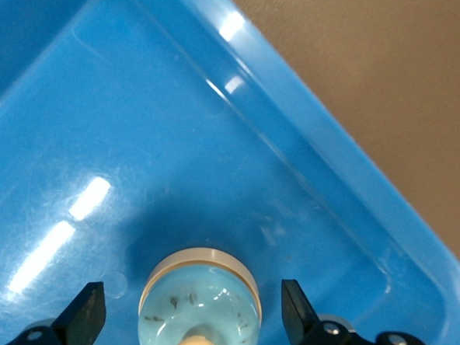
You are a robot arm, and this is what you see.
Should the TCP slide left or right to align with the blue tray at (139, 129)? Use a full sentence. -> To grasp the blue tray at (139, 129), the jaws have to slide left.
